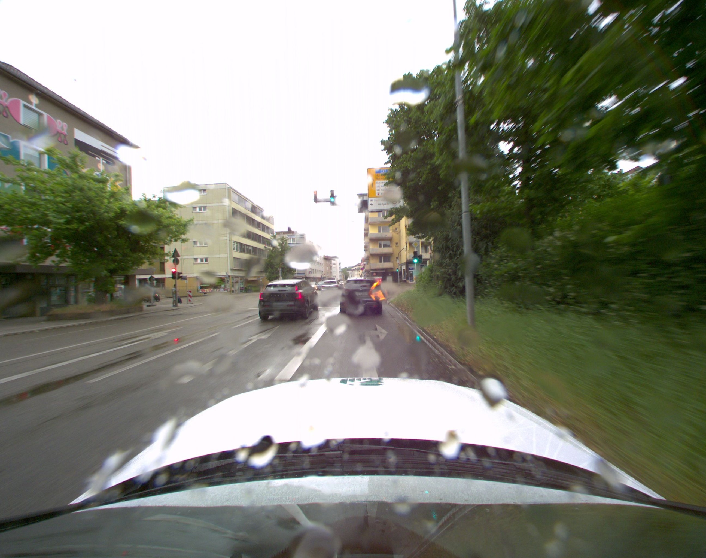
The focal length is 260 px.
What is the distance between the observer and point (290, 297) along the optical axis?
9.50 meters

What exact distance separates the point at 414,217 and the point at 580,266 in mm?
10559

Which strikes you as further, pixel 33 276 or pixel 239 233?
pixel 239 233

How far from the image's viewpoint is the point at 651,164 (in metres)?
2.85

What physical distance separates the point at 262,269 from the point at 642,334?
63.1m

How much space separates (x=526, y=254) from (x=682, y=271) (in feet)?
7.86

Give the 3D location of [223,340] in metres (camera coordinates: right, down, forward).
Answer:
(-3.50, 1.63, 6.86)

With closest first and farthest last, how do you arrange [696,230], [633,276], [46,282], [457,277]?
1. [696,230]
2. [633,276]
3. [457,277]
4. [46,282]

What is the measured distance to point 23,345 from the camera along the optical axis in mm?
7211

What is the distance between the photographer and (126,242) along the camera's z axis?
1552 cm

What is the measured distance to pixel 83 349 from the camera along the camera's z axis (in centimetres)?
633

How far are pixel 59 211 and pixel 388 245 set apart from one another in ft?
160

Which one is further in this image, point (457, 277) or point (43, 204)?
point (43, 204)

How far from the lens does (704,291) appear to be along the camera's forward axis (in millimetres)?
3036

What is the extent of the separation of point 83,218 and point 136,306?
18.7 feet

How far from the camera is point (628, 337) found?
10.4ft

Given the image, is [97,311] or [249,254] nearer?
[97,311]

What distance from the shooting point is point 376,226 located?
5230cm

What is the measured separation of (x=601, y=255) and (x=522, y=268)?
5.44 ft

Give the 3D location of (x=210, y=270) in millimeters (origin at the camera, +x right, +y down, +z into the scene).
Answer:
(-25758, -1121, 46023)

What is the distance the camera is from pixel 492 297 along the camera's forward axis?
6293mm

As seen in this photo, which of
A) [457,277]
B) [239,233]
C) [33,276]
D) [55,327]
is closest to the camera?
[457,277]

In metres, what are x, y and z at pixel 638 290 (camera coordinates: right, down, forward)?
(4.07, 0.19, 3.83)
